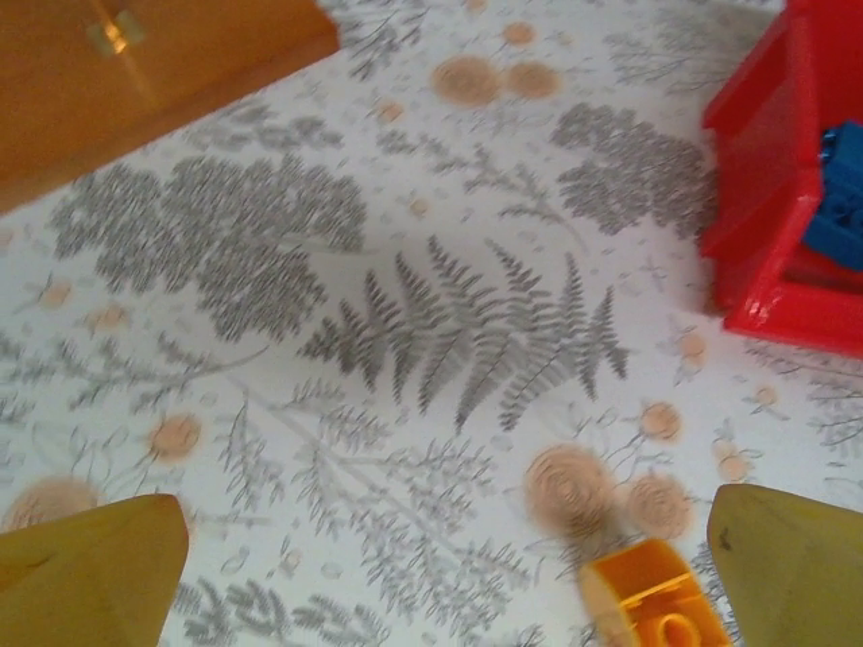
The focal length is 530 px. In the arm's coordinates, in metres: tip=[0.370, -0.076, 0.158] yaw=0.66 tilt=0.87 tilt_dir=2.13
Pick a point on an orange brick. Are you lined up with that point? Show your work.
Orange brick: pixel (657, 609)
Where the gripper would land if lowered straight down: (408, 538)
Gap right in the picture ≈ 0.087 m
Gap up in the picture ≈ -0.026 m
Picture right, in the arm's axes = (cos(yaw), sin(yaw)) = (cos(0.66), sin(0.66)) = (0.790, 0.613)
Picture up, in the arm's axes = (-sin(yaw), cos(yaw)) = (-0.613, 0.790)
Move = gap right · picture right + gap up · picture up = 0.087 · (0.790, 0.613) + (-0.026) · (-0.613, 0.790) = (0.085, 0.033) m
Goal = tip + move = (0.370, -0.076) + (0.085, 0.033) = (0.455, -0.043) m
Length of the move = √(0.085² + 0.033²) = 0.091 m
Lined up (within 0.02 m)? 0.091 ≥ 0.02, so no
